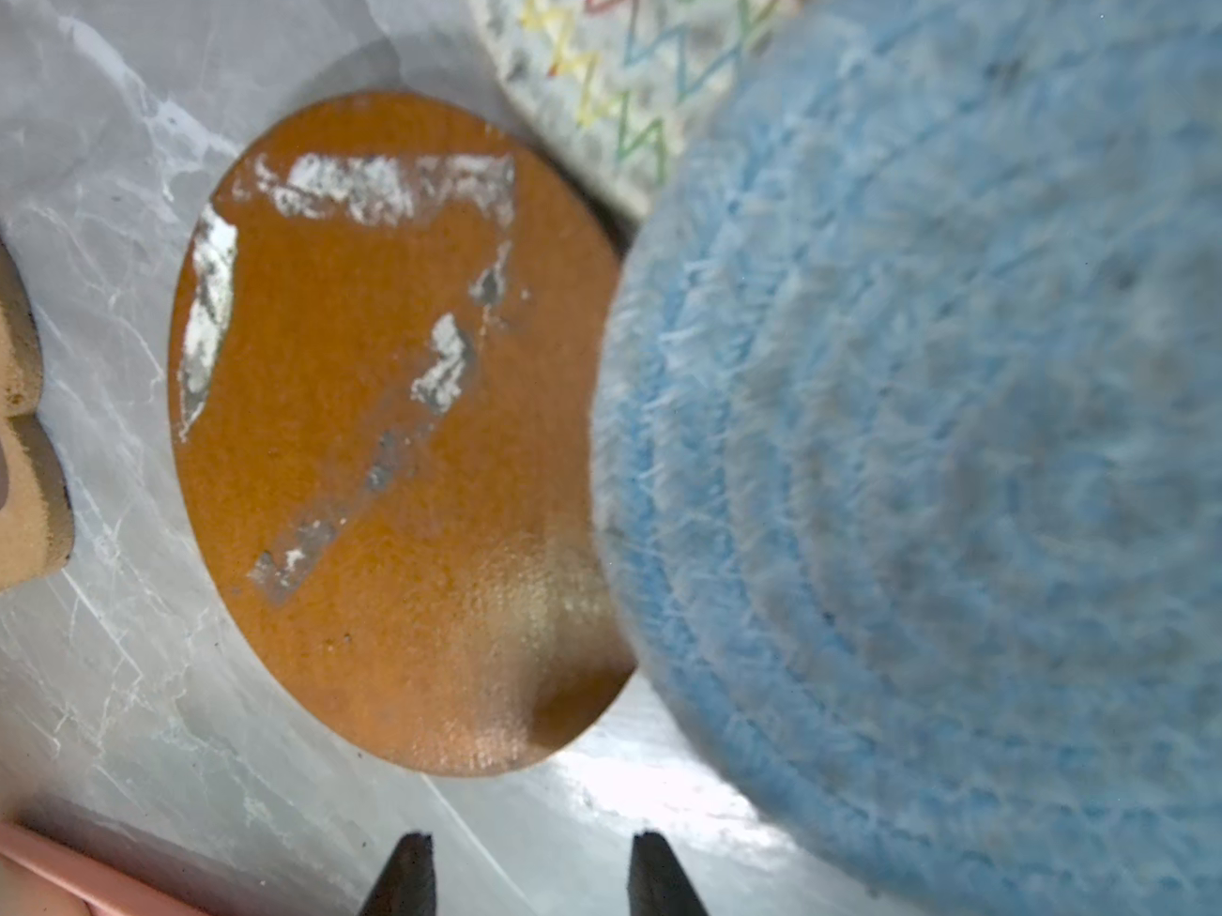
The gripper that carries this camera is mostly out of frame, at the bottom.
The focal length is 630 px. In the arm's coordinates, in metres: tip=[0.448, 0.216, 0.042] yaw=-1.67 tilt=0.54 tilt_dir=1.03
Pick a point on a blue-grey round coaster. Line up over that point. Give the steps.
Blue-grey round coaster: pixel (1030, 399)
Going straight down, the gripper lands at: (603, 762)
Offset right in the image ≈ 0.052 m
Offset up in the image ≈ 0.066 m
Image right, in the arm's axes = (cos(yaw), sin(yaw)) = (cos(-1.67), sin(-1.67)) = (-0.099, -0.995)
Image up, in the arm's axes = (-sin(yaw), cos(yaw)) = (0.995, -0.099)
Move = offset right * image right + offset up * image up = 0.052 * (-0.099, -0.995) + 0.066 * (0.995, -0.099) = (0.061, -0.058) m
Goal = tip + move = (0.448, 0.216) + (0.061, -0.058) = (0.509, 0.158) m
Length of the move = sqrt(0.061^2 + (-0.058)^2) = 0.084 m
Lined up before moving (within 0.02 m)? 0.084 >= 0.02, so no
